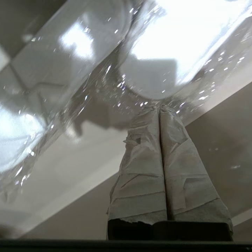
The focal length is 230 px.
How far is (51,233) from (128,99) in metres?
0.300

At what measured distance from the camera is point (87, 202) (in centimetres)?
37.4

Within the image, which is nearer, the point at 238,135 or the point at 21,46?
the point at 21,46

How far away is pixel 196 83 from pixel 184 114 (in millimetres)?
44

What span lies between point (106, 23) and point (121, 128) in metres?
0.138

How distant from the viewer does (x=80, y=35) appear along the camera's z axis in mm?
197

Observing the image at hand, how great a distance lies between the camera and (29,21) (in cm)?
18.6

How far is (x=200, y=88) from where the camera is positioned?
27.1cm

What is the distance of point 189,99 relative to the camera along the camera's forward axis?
10.99 inches

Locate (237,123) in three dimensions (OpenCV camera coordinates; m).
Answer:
(0.148, -0.003, 0.290)

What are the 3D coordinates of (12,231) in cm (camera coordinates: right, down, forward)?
(-21.0, 19.5, 42.7)

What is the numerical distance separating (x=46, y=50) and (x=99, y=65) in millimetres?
56

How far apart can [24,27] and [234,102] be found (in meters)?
0.246

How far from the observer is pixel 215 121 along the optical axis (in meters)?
0.297

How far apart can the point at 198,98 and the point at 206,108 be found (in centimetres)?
2.2

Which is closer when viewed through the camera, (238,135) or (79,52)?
(79,52)

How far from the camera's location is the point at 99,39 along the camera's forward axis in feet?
0.658

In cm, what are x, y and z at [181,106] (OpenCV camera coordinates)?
(7.1, -2.5, 28.3)

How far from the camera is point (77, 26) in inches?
7.56

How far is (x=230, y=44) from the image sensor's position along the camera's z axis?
0.238 meters
